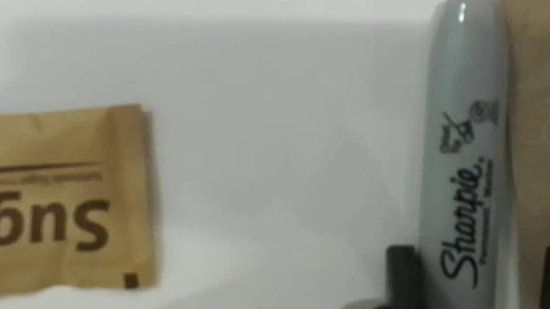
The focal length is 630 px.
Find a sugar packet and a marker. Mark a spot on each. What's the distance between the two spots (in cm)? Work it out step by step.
Sugar packet: pixel (23, 207), depth ≈ 16.1 cm
Marker: pixel (465, 155), depth ≈ 15.7 cm
Gap across the image ≈ 11.2 cm
Depth gap = 16.1 - 15.7 = 0.4 cm
Total distance = sqrt(gap across the image^2 + depth gap^2) = sqrt(11.2^2 + 0.4^2) = 11.2 cm
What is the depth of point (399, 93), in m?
0.164
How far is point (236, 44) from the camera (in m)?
0.158
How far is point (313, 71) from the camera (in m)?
0.161
